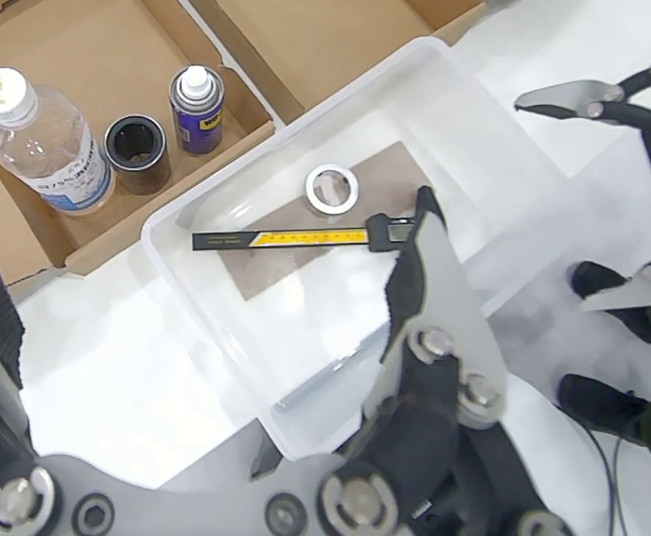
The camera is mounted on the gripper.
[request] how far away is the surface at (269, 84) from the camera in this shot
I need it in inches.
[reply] 16.0 in
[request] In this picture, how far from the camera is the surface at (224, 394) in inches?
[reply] 15.8 in
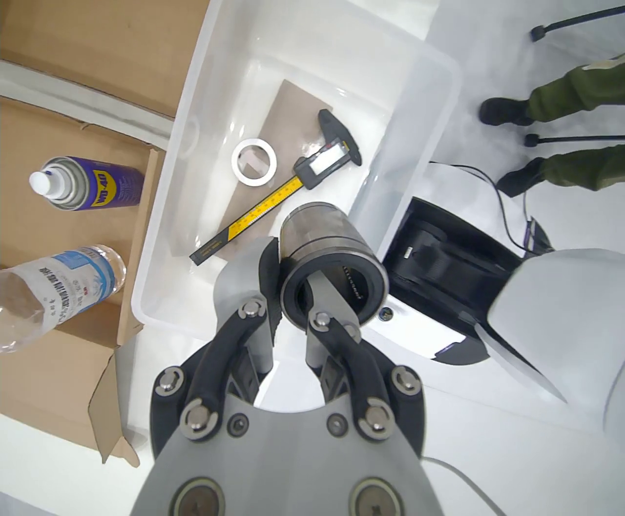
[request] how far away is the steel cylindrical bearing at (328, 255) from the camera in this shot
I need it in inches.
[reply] 4.4 in
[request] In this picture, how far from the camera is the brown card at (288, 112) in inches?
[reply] 10.1 in
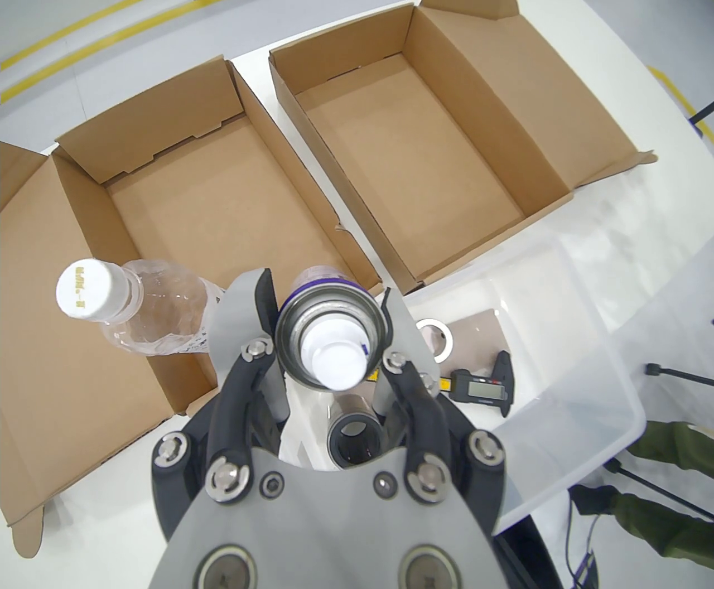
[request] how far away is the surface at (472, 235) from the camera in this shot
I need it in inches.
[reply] 13.2 in
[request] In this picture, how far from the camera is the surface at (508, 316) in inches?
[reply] 12.6 in
